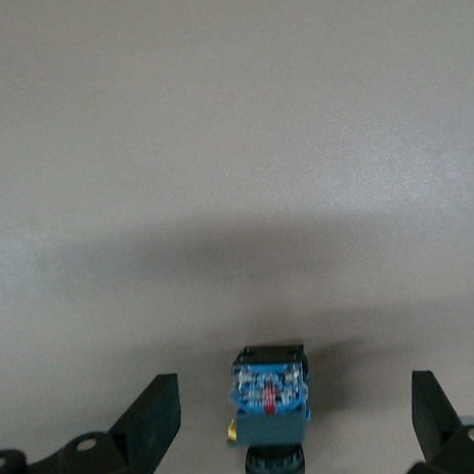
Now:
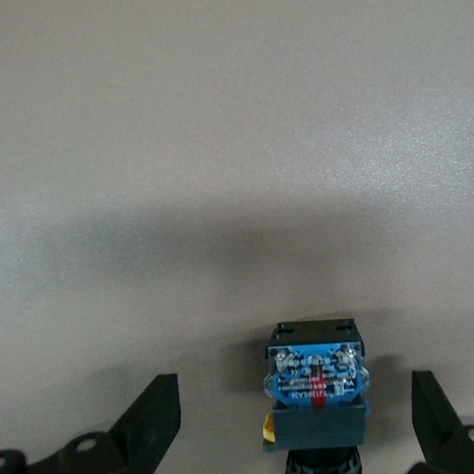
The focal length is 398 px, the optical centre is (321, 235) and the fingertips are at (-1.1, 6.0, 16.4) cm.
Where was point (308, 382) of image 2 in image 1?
[262, 394]
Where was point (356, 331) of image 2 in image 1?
[303, 355]
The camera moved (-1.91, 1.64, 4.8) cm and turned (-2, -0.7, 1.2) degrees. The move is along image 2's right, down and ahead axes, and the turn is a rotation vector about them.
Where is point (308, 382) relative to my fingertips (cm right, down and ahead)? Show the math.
Match in image 1: (262, 394)
Lens distortion: small
Without the rotation = (262, 394) rotated by (2, 0.7, -1.2) degrees = (271, 379)
Disparity in x = 271 - 308 = -37 px
Pixels from centre = 271 - 321 = -50 px
Depth = (focal length * move right - pixels from centre * move ahead) / disparity = (398 * (-1.91) - (-50) * 4.8) / (-37) = (-760.18 - (-240)) / (-37) = -520.18 / (-37) = 14.1 cm
Right of the camera = (x - centre x) * depth / focal length = (308 - 321) * 14.1 / 398 = -0.5 cm
Down from the camera = (y - centre y) * depth / focal length = (382 - 235) * 14.1 / 398 = 5.2 cm
From the fingertips = (right, down, depth) - fingertips = (-0.5, 5.2, 14.1) - (-1.1, 6.0, 16.4) = (0.6, -0.8, -2.3) cm
Between the fingers? yes
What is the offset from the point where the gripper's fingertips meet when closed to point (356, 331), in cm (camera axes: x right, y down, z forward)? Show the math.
Match in image 1: (303, 355)
Lens distortion: small
Without the rotation = (303, 355) rotated by (2, 0.7, -1.2) degrees = (310, 340)
Disparity in x = 310 - 356 = -46 px
Pixels from centre = 310 - 321 = -11 px
Depth = (focal length * move right - pixels from centre * move ahead) / disparity = (398 * (-1.91) - (-11) * 4.8) / (-46) = (-760.18 - (-52.8)) / (-46) = -707.38 / (-46) = 15.4 cm
Right of the camera = (x - centre x) * depth / focal length = (356 - 321) * 15.4 / 398 = 1.4 cm
Down from the camera = (y - centre y) * depth / focal length = (331 - 235) * 15.4 / 398 = 3.7 cm
From the fingertips = (right, down, depth) - fingertips = (1.4, 3.7, 15.4) - (-1.1, 6.0, 16.4) = (2.5, -2.3, -1.0) cm
Between the fingers? no
